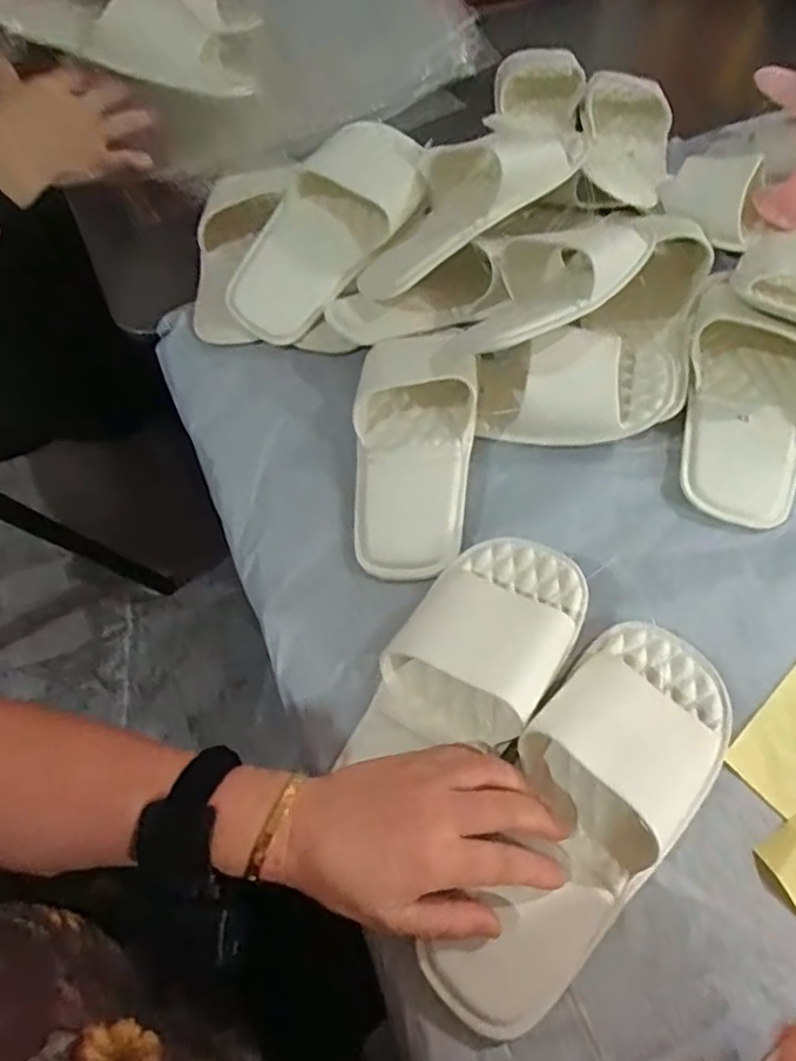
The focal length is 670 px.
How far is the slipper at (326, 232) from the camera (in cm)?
59.8
